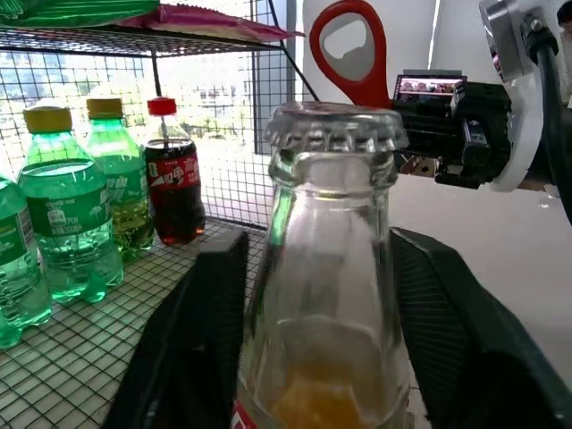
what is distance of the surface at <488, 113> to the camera 7.0 in
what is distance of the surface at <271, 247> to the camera 3.9 in
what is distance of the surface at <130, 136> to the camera 14.0 in
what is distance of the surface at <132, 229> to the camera 14.6 in
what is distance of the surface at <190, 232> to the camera 16.6 in
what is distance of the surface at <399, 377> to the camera 3.7 in
